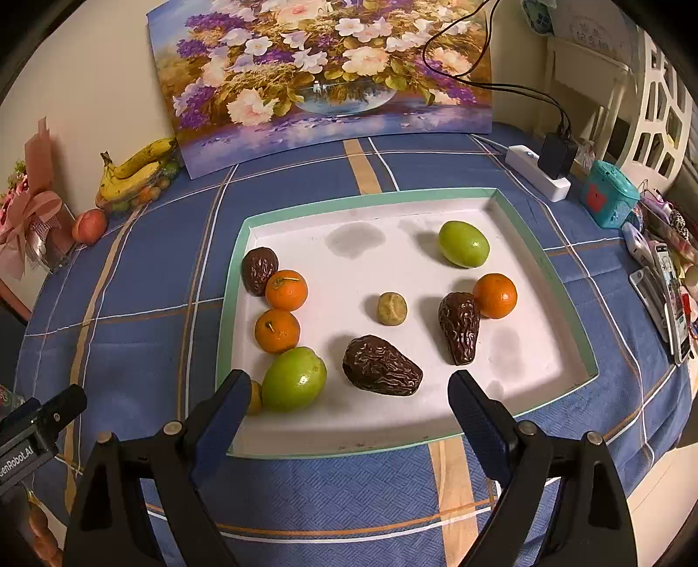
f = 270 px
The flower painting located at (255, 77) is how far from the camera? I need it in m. 0.301 m
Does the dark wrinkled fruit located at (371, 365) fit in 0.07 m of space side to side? yes
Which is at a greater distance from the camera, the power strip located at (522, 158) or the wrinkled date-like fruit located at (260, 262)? the power strip
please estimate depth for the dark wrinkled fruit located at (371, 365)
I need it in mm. 168 mm
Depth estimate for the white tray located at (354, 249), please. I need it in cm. 26.0 cm
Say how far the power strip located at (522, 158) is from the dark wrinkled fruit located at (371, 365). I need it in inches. 15.5 in
